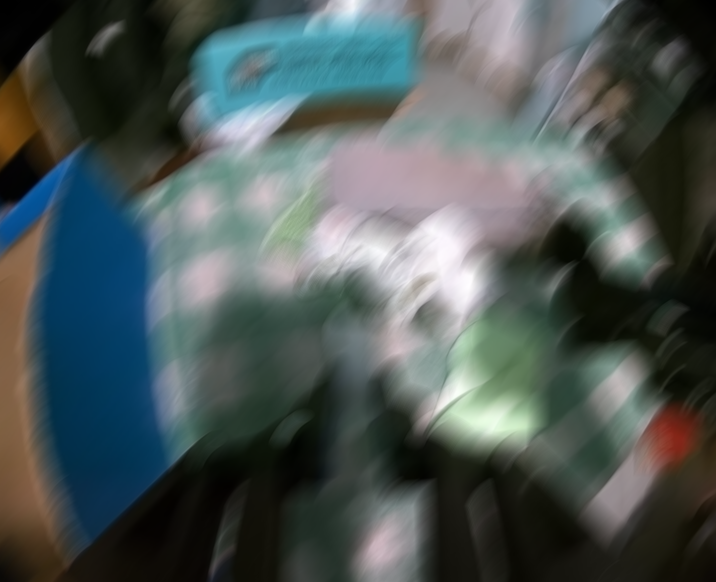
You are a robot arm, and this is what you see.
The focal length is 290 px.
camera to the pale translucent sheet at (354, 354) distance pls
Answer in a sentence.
The camera is 116 millimeters from the pale translucent sheet at (354, 354).
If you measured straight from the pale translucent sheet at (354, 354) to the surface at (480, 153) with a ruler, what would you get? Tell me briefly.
Around 270 millimeters, point to point.
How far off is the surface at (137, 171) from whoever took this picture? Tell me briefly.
Estimated at 492 millimeters.
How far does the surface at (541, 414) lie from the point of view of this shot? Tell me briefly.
Depth: 175 millimeters.
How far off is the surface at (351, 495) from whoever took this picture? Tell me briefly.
143 millimeters from the camera.
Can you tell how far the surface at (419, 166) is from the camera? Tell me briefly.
204 millimeters from the camera.
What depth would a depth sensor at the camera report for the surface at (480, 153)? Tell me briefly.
266 millimeters.
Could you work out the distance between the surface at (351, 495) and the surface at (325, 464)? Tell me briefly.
Best guess: 111 millimeters.
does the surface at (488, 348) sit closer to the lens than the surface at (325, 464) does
No.
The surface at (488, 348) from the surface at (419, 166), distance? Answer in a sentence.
It's about 150 millimeters.
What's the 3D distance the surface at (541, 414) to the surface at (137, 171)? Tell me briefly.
Roughly 848 millimeters.
